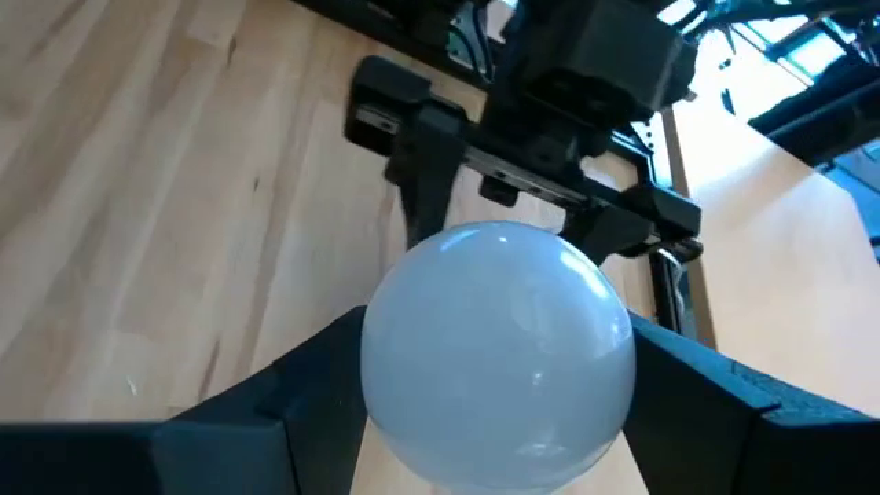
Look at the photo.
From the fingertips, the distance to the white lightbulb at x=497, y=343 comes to 3.2 cm.
